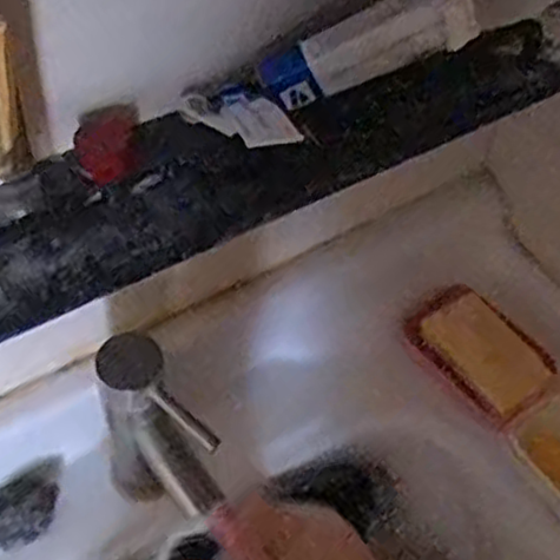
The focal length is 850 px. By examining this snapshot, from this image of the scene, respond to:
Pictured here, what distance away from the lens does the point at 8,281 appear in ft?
1.476

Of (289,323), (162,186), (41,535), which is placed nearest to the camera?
(162,186)

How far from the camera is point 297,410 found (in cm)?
74.0

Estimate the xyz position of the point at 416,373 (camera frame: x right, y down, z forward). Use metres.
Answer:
(0.122, 0.083, 0.752)

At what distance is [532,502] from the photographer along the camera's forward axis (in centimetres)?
71.5

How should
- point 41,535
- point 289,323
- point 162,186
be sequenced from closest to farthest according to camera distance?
1. point 162,186
2. point 41,535
3. point 289,323

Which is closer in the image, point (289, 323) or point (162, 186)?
point (162, 186)

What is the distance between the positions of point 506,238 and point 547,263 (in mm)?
46

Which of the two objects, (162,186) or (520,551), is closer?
(162,186)

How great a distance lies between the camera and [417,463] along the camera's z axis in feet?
2.411

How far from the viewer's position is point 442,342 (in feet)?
2.486

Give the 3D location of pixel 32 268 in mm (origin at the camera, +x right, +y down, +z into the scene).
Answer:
(-130, -6, 455)

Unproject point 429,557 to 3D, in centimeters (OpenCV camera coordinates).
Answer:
(12.5, 23.1, 71.4)

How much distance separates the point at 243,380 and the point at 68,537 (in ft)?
0.597

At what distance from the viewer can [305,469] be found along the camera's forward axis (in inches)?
28.70

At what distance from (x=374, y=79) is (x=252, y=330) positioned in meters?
0.298

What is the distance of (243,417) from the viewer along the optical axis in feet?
2.370

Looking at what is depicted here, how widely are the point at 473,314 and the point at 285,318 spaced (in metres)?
0.172

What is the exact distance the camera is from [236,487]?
2.313ft

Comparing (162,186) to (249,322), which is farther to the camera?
(249,322)

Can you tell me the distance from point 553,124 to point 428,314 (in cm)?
20.0

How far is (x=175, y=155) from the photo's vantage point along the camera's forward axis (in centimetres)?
49.0

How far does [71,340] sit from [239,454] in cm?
16.6
